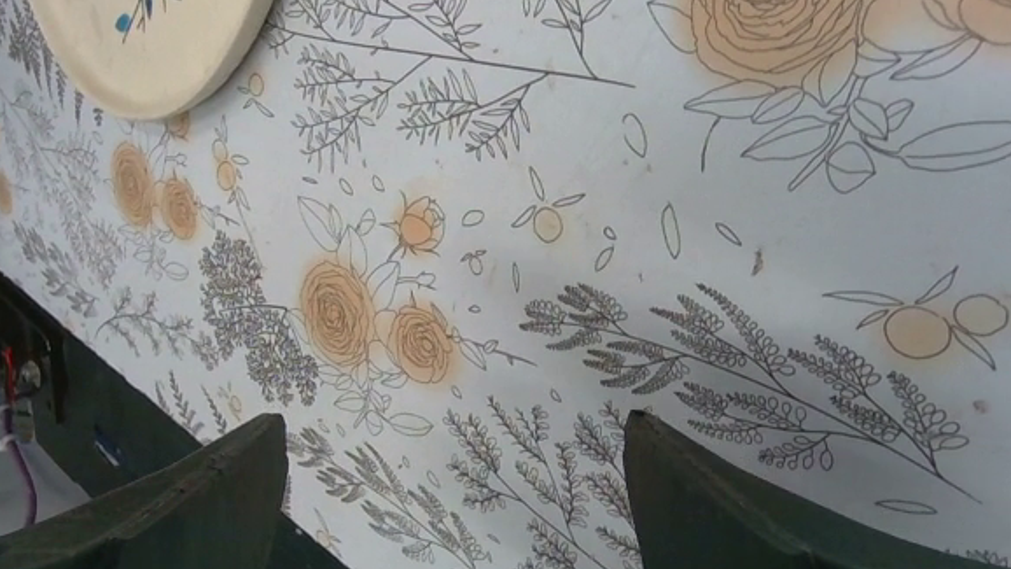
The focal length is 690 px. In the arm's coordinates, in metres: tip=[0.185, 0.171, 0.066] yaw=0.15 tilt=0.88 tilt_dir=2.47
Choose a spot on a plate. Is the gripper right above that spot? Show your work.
Plate: at (151, 0)
Going straight down, the gripper lands at: (583, 368)
Offset right in the picture ≈ -0.187 m
Offset up in the picture ≈ 0.114 m
Picture right, in the arm's axes = (cos(yaw), sin(yaw)) = (cos(0.15), sin(0.15)) = (0.989, 0.149)
Picture up, in the arm's axes = (-sin(yaw), cos(yaw)) = (-0.149, 0.989)
Move = offset right * picture right + offset up * picture up = -0.187 * (0.989, 0.149) + 0.114 * (-0.149, 0.989) = (-0.202, 0.085) m
New position = tip + move = (0.185, 0.171) + (-0.202, 0.085) = (-0.017, 0.256) m
Length of the move = sqrt((-0.202)^2 + 0.085^2) = 0.219 m
Lined up (within 0.02 m)? 0.219 >= 0.02, so no
